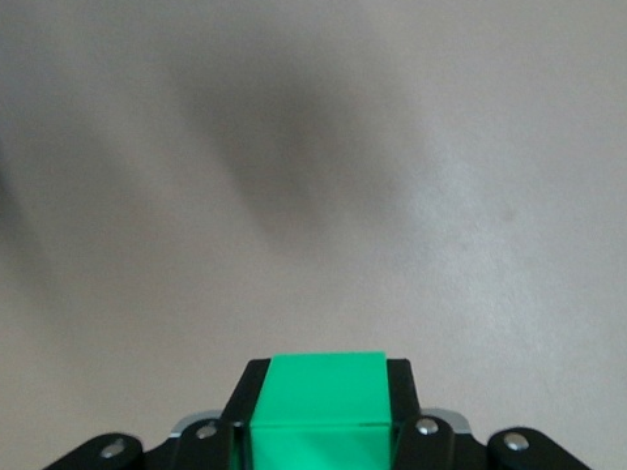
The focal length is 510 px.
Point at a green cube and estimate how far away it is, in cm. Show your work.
Position in the image: (323, 411)
Endpoints: (251, 432), (389, 432)
Span in pixels = 389 − 251 = 138 px
Real span ≈ 3.2 cm
Distance = focal length × real span ÷ span in pixels = 510 × 3.2 ÷ 138 = 11.8 cm
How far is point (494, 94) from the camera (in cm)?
30.0
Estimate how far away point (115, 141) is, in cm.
31.3
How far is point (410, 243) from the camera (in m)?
0.312
